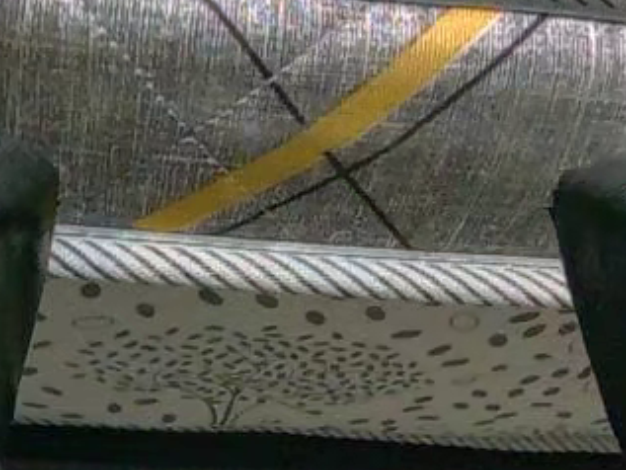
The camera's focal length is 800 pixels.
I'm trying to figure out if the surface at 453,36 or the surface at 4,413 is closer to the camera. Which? The surface at 4,413
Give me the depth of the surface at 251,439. About 31.2 centimeters
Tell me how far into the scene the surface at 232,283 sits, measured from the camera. About 17.7 centimeters
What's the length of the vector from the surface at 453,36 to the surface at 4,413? About 11.3 centimeters
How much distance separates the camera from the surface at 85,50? About 14.5 centimeters
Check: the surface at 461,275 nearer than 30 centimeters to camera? Yes
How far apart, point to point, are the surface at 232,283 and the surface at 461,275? About 5.2 centimeters
